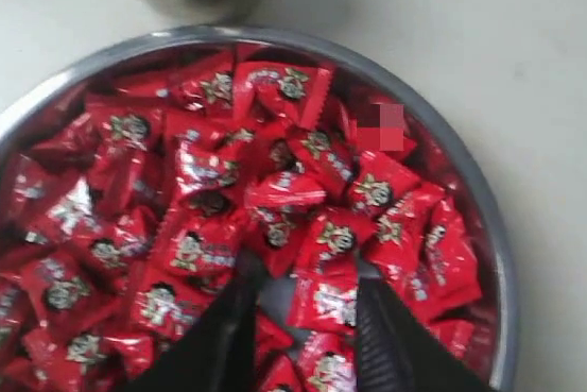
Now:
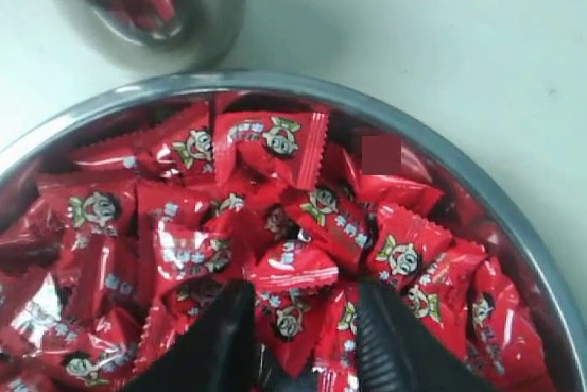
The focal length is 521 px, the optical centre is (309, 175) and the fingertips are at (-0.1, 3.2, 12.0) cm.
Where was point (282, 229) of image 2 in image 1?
[282, 160]
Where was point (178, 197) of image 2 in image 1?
[199, 125]
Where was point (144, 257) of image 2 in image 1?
[167, 169]
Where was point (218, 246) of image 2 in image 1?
[229, 167]
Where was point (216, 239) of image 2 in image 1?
[228, 161]
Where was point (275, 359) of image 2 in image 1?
[263, 263]
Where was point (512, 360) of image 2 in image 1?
[451, 274]
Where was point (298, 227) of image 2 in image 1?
[296, 159]
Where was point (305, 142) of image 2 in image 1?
[311, 91]
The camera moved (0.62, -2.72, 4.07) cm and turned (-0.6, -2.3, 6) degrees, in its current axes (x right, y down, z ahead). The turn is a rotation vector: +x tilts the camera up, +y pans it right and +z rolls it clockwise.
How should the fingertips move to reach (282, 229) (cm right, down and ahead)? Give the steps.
In image 1: (282, 160)
Lens distortion: small
With the camera's turn undone = (282, 160) rotated by (0.6, 2.3, -6) degrees = (301, 156)
Shift in y = 156 - 229 = -73 px
Pixels from centre = 156 - 175 = -19 px
Depth = (focal length · move down - pixels from centre · move ahead) / shift = (521 · (-2.72) - (-19) · 4.07) / (-73) = (-1417.12 - (-77.33)) / (-73) = -1339.79 / (-73) = 18.4 cm
Right of the camera = (x - centre x) · depth / focal length = (282 - 309) · 18.4 / 521 = -1.0 cm
Down from the camera = (y - centre y) · depth / focal length = (229 - 175) · 18.4 / 521 = 1.9 cm
From the fingertips = (right, down, depth) - fingertips = (-1.0, 1.9, 18.4) - (-0.1, 3.2, 12.0) = (-0.9, -1.3, 6.4) cm
Would closing now pinch that exact spot? no
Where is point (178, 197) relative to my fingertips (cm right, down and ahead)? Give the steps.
In image 1: (199, 125)
Lens distortion: small
With the camera's turn undone = (199, 125) rotated by (0.6, 2.3, -6) degrees = (216, 131)
Shift in y = 131 - 197 = -66 px
Pixels from centre = 131 - 175 = -44 px
Depth = (focal length · move down - pixels from centre · move ahead) / shift = (521 · (-2.72) - (-44) · 4.07) / (-66) = (-1417.12 - (-179.08)) / (-66) = -1238.04 / (-66) = 18.8 cm
Right of the camera = (x - centre x) · depth / focal length = (178 - 309) · 18.8 / 521 = -4.7 cm
Down from the camera = (y - centre y) · depth / focal length = (197 - 175) · 18.8 / 521 = 0.8 cm
From the fingertips = (right, down, depth) - fingertips = (-4.7, 0.8, 18.8) - (-0.1, 3.2, 12.0) = (-4.6, -2.4, 6.8) cm
Would closing now pinch that exact spot? no
